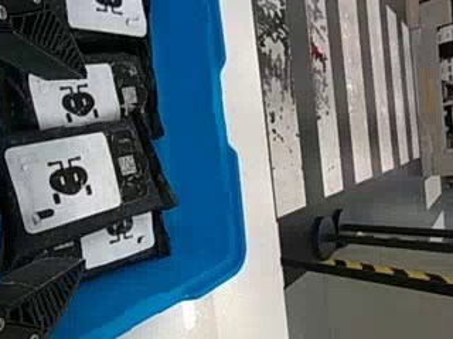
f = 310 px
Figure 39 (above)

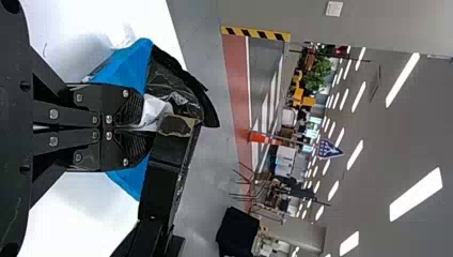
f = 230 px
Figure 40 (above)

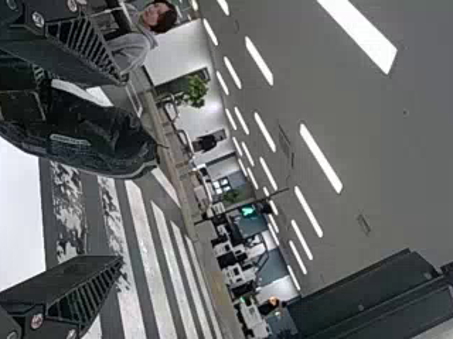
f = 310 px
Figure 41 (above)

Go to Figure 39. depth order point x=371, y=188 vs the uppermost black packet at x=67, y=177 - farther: point x=371, y=188
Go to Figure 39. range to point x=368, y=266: 2.2 m
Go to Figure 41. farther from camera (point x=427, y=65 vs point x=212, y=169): point x=212, y=169
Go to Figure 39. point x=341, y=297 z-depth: 2.3 m
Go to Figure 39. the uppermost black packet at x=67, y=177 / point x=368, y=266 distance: 2.4 m
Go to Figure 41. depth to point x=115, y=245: 2.8 m
